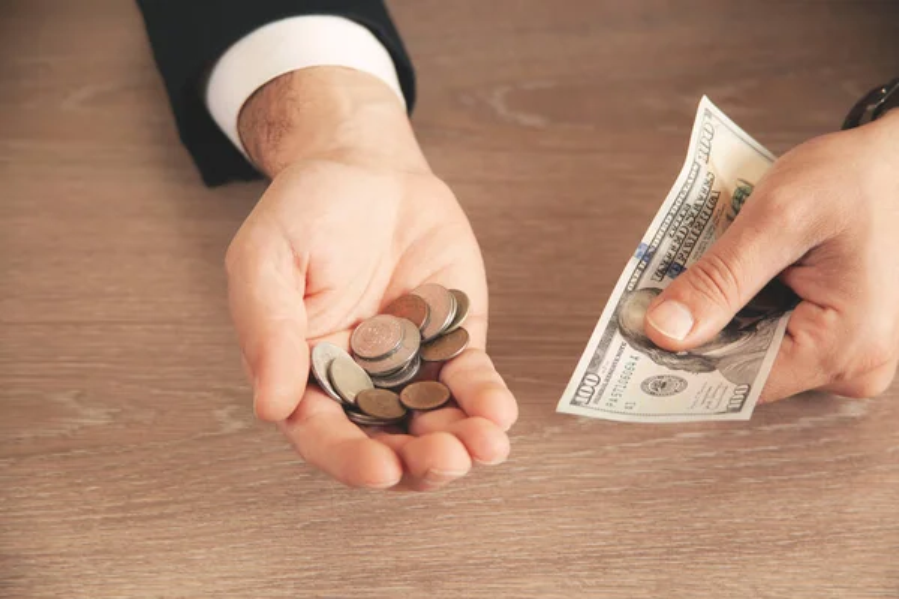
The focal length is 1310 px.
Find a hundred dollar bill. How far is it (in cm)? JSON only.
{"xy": [652, 268], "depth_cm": 46.7}
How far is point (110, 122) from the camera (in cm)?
56.8
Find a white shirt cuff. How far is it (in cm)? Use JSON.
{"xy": [289, 57], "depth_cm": 53.7}
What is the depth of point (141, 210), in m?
0.529
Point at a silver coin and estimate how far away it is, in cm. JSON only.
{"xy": [396, 355], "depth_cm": 42.5}
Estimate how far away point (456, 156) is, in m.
0.553
